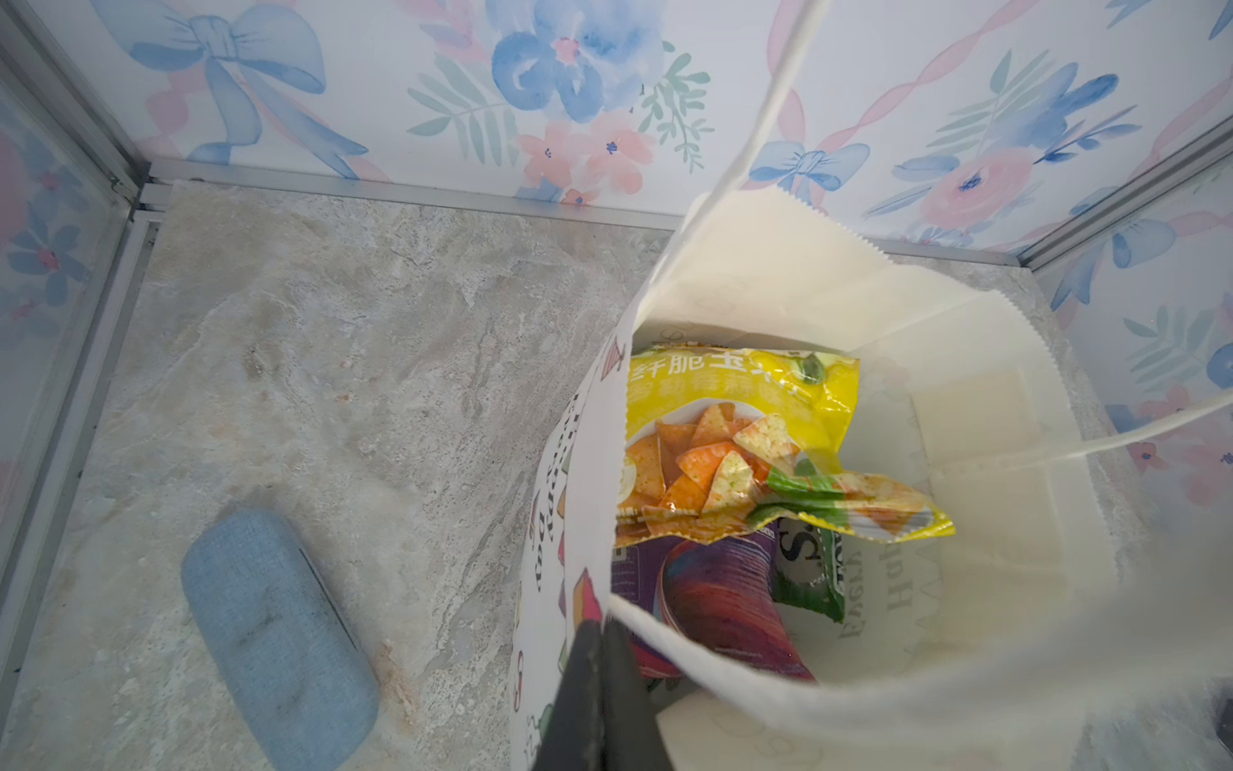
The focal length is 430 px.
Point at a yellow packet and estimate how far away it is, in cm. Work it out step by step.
Position in the image: (738, 421)
Endpoints: (781, 351), (784, 516)
Span in the image = √((784 - 781)² + (516 - 351)²) = 165 px
Real span ≈ 7.1 cm
Depth = focal length × real span / span in the image = 430 × 7.1 / 165 = 18.5 cm
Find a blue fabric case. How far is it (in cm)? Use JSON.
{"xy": [293, 665], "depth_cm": 25.4}
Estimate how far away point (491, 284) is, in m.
0.419
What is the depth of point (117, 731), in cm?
25.3
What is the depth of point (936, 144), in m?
0.509
